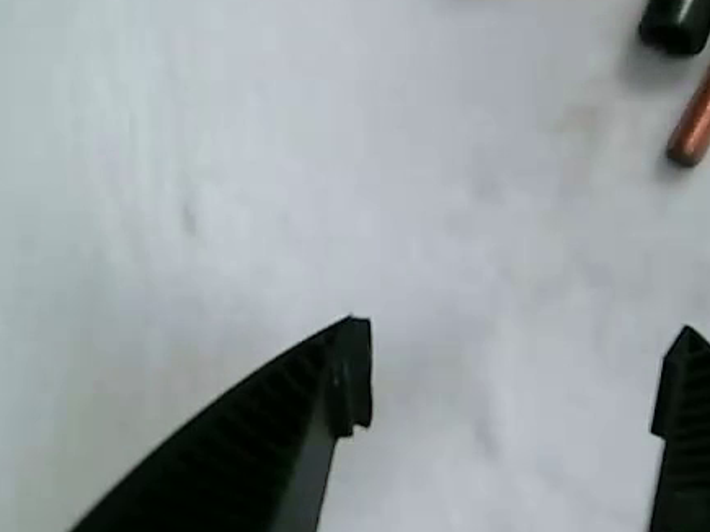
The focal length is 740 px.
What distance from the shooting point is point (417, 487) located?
0.191 m

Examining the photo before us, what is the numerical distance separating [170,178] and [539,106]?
0.378 feet

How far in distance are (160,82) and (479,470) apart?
15.9cm

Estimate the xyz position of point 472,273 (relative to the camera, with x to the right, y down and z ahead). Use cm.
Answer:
(3.2, 0.2, 19.9)

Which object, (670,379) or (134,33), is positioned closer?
(670,379)

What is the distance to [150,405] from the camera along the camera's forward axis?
21.8 cm

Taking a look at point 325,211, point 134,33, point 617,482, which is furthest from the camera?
point 134,33

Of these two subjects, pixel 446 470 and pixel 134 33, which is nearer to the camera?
pixel 446 470

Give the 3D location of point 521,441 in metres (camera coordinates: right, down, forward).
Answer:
(0.042, 0.044, 0.185)

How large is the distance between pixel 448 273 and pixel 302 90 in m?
0.076

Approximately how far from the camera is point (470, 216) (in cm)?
20.3

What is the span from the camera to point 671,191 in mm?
188

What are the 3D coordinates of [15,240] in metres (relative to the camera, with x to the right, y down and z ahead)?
(-0.109, -0.008, 0.247)

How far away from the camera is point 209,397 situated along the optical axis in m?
0.213

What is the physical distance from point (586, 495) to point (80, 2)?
0.232 m

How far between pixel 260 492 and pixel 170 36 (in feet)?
0.642

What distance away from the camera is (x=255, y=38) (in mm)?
240

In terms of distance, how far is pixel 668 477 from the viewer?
0.090 meters

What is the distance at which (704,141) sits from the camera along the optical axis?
0.182 metres

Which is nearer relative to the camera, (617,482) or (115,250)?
(617,482)

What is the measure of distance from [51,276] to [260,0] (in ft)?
0.364

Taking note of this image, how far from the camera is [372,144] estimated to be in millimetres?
217

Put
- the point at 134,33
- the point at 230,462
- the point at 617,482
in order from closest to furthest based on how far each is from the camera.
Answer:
the point at 230,462 → the point at 617,482 → the point at 134,33
